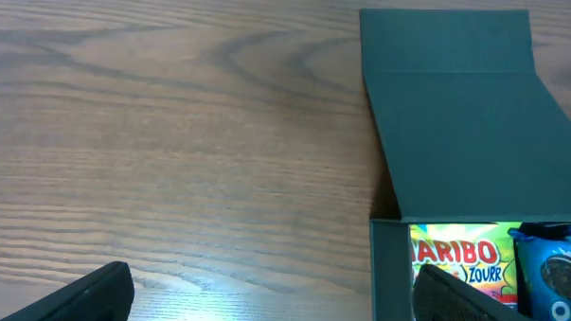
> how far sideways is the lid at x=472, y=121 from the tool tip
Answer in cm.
20.6 centimeters right
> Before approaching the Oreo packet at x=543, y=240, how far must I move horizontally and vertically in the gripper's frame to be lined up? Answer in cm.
25.8 centimeters right / 11.4 centimeters down
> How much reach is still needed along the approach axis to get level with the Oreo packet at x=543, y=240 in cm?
Approx. 16.1 centimeters
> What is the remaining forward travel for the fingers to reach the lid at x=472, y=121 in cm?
Approx. 23.2 centimeters
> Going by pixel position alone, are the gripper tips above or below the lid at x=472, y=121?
Below
